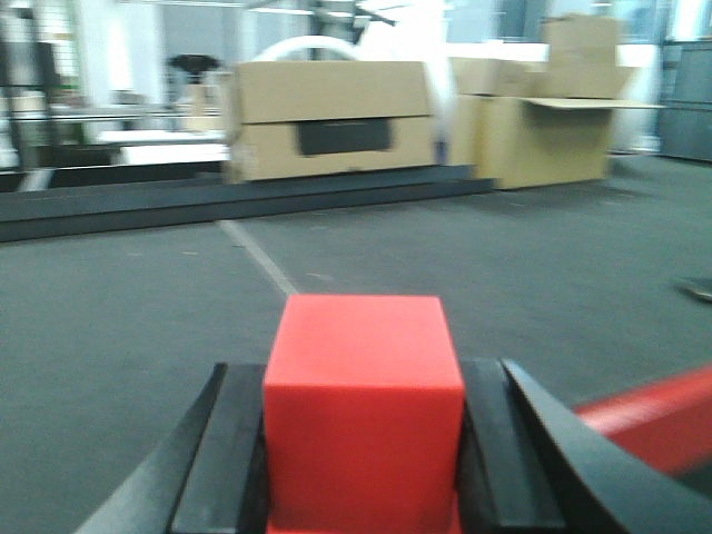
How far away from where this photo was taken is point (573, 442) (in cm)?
8.4

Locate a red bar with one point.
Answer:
[645,413]

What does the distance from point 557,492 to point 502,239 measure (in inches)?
41.90

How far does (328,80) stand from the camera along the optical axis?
1.307 m

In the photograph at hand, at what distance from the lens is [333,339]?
105 mm

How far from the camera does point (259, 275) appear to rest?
92.3 cm

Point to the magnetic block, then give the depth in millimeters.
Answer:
[362, 413], 95 millimeters

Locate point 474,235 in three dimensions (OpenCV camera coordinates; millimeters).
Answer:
(246, -27, 1135)

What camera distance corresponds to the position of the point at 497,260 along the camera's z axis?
3.287ft

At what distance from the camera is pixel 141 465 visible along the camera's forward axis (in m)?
0.082

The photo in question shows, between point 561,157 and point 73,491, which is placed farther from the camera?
point 561,157

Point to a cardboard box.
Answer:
(335, 117)

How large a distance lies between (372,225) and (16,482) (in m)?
0.843

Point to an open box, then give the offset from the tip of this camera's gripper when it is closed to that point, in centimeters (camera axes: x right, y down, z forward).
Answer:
(545, 134), offset (51.4, -33.9, 137.0)

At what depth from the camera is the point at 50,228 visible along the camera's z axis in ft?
3.622

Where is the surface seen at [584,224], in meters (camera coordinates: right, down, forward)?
(0.507, -0.054, 1.222)

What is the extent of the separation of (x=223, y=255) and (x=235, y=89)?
46.7 cm

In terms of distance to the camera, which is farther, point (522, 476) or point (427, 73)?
point (427, 73)

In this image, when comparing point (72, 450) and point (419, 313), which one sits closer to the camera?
point (419, 313)

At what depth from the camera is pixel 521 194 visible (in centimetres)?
150.2

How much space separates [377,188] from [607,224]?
53.3cm
